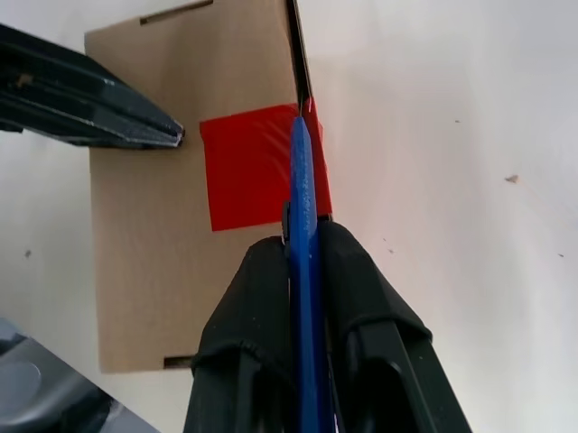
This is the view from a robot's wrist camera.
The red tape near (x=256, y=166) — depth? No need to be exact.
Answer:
12 centimetres.
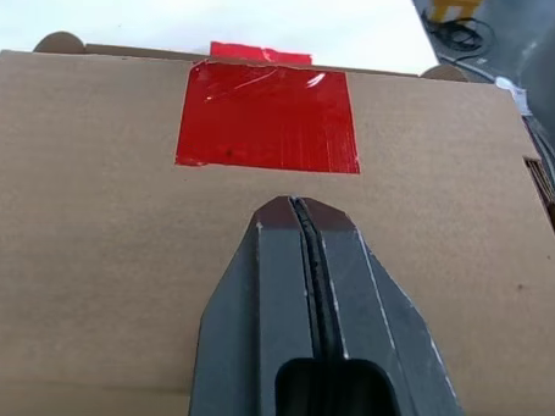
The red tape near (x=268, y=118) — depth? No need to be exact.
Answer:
13 centimetres.
